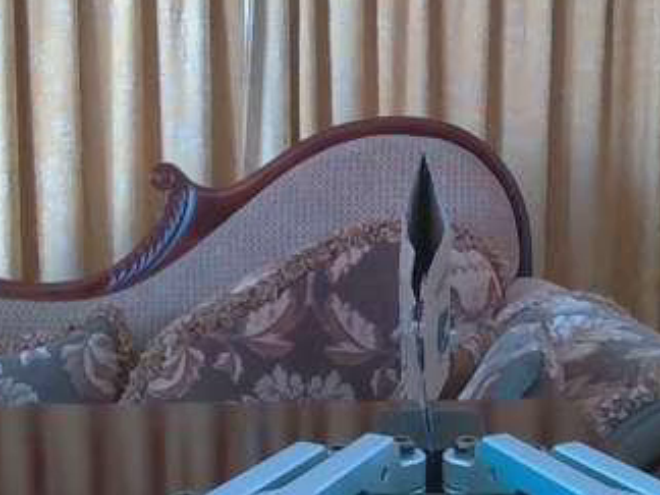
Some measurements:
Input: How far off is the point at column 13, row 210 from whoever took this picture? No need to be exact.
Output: 229 cm.
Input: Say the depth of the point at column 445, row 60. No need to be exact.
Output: Maybe 232 cm.
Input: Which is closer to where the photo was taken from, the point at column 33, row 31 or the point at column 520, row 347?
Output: That's the point at column 520, row 347.
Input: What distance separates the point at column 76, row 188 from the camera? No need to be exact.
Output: 227 cm.
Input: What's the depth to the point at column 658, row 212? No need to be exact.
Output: Estimated at 232 cm.
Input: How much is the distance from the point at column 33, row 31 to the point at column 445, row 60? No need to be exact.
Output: Approximately 116 cm.
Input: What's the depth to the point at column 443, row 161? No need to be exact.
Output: It's roughly 173 cm from the lens.
